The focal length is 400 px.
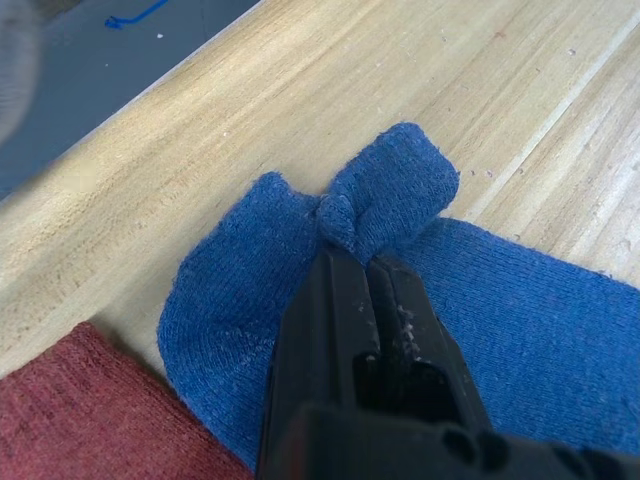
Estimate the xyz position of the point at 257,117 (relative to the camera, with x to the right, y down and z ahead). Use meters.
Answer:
(-0.022, -0.043, 0.139)

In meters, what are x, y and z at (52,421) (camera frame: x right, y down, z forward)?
(-0.062, 0.043, 0.091)

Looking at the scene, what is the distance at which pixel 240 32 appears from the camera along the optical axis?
15.0 cm

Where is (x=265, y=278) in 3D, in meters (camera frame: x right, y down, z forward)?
(-0.013, 0.010, 0.097)

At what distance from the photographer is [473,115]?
5.84 inches

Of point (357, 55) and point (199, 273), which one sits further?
point (357, 55)

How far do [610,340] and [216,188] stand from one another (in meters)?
0.120

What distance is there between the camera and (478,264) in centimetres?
10.8

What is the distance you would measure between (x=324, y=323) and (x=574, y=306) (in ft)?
0.261

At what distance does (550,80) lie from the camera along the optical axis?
0.507ft

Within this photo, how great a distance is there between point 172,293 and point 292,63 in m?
0.101

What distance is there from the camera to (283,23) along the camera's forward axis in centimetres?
15.4

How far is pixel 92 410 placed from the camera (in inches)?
3.67

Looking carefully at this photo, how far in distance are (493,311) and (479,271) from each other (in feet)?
0.037

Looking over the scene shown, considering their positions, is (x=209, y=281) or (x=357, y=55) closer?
(x=209, y=281)

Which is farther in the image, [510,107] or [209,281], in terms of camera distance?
[510,107]

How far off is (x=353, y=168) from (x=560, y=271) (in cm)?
6.5

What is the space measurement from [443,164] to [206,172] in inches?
2.93

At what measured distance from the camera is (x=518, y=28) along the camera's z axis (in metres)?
0.162

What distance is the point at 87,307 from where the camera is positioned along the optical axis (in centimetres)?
11.1

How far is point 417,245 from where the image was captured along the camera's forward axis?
108 millimetres
